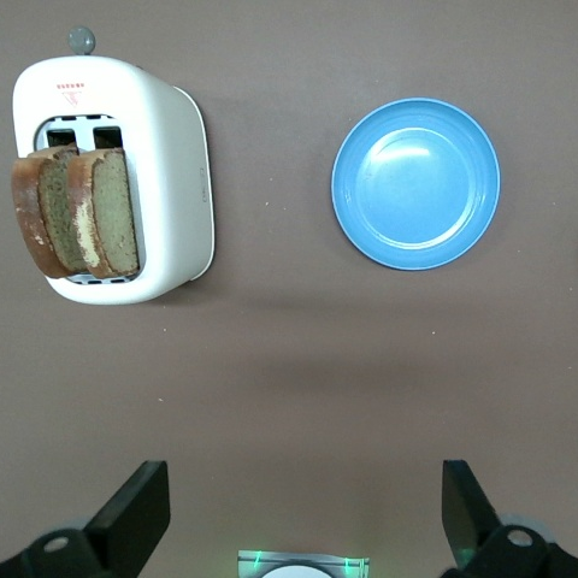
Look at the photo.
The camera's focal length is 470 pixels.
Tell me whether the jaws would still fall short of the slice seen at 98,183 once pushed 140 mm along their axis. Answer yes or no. yes
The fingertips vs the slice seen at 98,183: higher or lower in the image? lower
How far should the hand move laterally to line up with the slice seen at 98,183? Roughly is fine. left: 175 mm
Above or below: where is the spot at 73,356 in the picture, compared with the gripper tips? above
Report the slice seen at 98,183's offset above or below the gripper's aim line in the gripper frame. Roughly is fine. up: 131 mm
